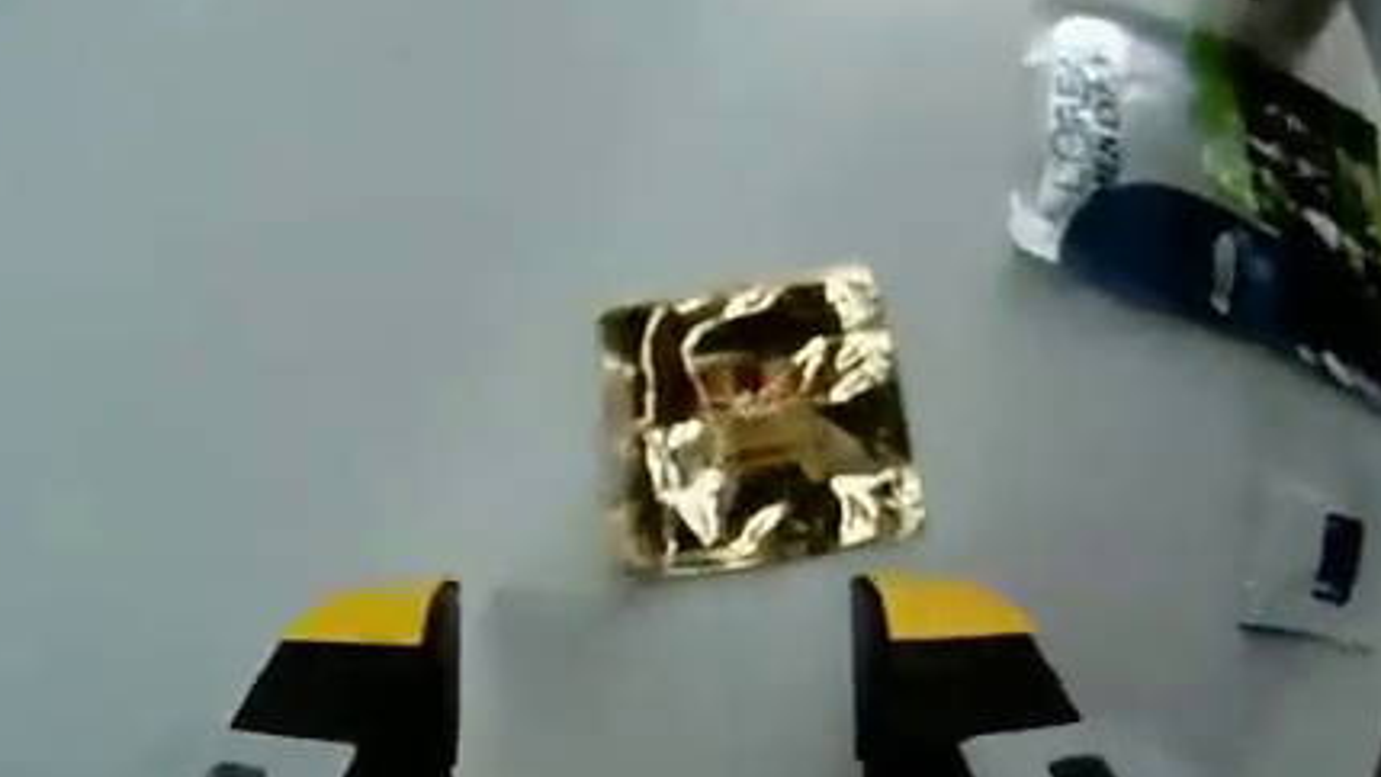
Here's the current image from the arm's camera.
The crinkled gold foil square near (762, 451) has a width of 6 cm.
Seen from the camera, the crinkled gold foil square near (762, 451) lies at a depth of 14 cm.
